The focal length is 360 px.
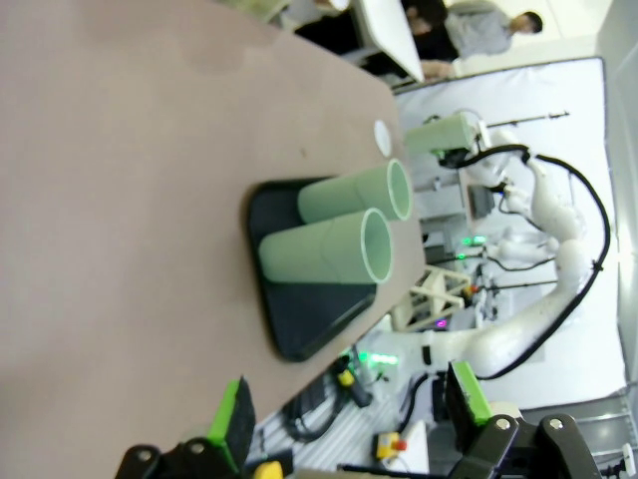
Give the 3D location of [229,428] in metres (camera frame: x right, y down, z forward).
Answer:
(-0.029, 0.058, 0.103)

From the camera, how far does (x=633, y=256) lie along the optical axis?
301.1 centimetres

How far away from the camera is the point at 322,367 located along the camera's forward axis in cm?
57.6

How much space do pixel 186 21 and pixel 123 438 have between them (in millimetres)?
494

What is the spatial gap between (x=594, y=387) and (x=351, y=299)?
347.2 centimetres

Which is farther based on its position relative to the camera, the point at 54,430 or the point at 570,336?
the point at 570,336

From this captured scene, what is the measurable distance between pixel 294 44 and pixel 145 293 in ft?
1.716

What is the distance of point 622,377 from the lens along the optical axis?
2.441 meters

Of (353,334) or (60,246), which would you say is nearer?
(60,246)

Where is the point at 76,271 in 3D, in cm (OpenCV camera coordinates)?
(-21.6, 2.3, 27.0)

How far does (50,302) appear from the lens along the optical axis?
9.68 inches

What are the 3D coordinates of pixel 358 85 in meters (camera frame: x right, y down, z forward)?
(0.092, -0.393, 0.834)

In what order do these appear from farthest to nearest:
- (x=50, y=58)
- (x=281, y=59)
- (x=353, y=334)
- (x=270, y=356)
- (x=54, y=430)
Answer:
1. (x=353, y=334)
2. (x=281, y=59)
3. (x=270, y=356)
4. (x=50, y=58)
5. (x=54, y=430)

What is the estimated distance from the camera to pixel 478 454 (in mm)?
81

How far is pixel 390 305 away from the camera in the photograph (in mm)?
832

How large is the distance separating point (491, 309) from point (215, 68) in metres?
2.697

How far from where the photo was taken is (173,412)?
13.19 inches

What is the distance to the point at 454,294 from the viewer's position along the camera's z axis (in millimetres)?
2214

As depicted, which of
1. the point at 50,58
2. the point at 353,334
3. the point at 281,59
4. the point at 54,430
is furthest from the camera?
the point at 353,334

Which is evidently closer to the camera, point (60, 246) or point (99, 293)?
point (60, 246)

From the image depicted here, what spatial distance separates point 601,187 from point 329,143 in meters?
3.150

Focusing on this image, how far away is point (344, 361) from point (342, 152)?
0.490 meters

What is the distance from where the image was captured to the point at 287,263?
44.5cm
